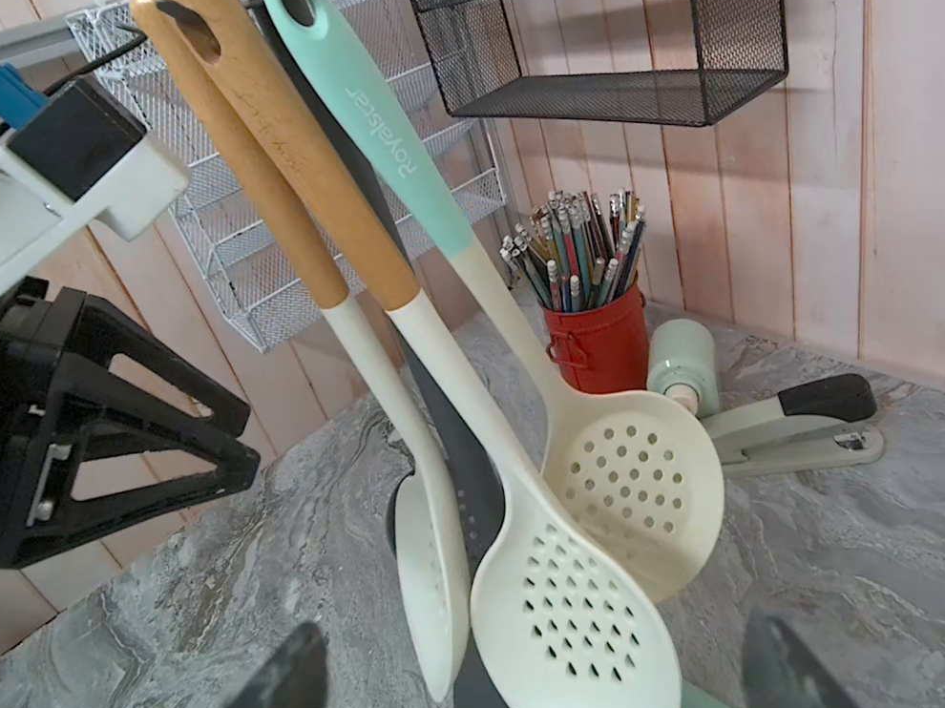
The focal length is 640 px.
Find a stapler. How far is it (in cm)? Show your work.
Pixel: (806, 429)
Edge pixels: (784, 390), (802, 470)
Size in the image = sqrt((802 - 784)**2 + (470 - 390)**2) = 82 px
Physical size ~ 6.4 cm
Depth = focal length * physical size / size in the image = 640 * 6.4 / 82 = 50.0 cm
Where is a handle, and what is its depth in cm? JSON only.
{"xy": [227, 44], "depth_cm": 20.4}
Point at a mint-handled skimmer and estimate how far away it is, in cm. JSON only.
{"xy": [627, 457], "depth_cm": 31.0}
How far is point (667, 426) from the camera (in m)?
0.309
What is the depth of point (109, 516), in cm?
22.6
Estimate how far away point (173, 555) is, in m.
0.626
